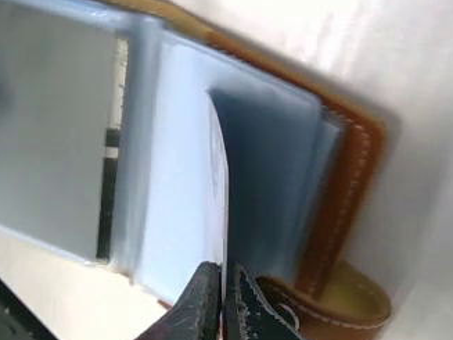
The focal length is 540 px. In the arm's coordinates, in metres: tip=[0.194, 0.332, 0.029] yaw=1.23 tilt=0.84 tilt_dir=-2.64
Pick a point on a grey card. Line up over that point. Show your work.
Grey card: at (46, 125)
Where the gripper would land: (267, 249)
Gap right in the picture ≈ -0.073 m
Gap up in the picture ≈ 0.032 m
Picture right, in the arm's axes = (cos(yaw), sin(yaw)) = (cos(1.23), sin(1.23)) = (0.334, 0.942)
Picture up, in the arm's axes = (-sin(yaw), cos(yaw)) = (-0.942, 0.334)
Move = gap right × picture right + gap up × picture up = -0.073 × (0.334, 0.942) + 0.032 × (-0.942, 0.334) = (-0.055, -0.058) m
New position = tip + move = (0.194, 0.332) + (-0.055, -0.058) = (0.139, 0.274) m
Distance to move = √((-0.055)² + (-0.058)²) = 0.080 m
Lined up before the move (within 0.02 m)? 0.080 ≥ 0.02, so no
